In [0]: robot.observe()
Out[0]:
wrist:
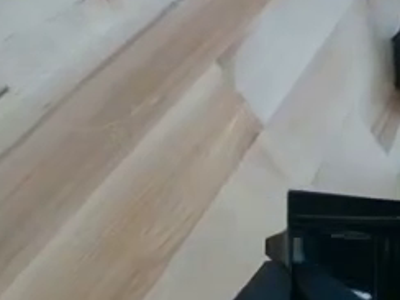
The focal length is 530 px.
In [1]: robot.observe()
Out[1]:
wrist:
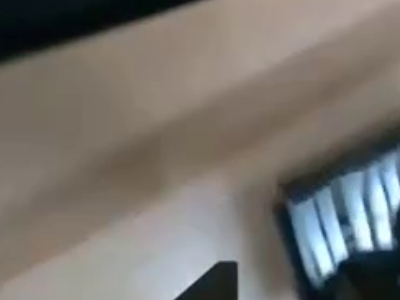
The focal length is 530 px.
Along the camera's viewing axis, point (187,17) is 10.4 cm out.
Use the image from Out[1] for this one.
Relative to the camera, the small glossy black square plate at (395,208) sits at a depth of 13.8 cm.
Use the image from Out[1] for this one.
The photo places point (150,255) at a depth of 12.4 cm.
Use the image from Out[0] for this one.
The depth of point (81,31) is 23.4 cm.
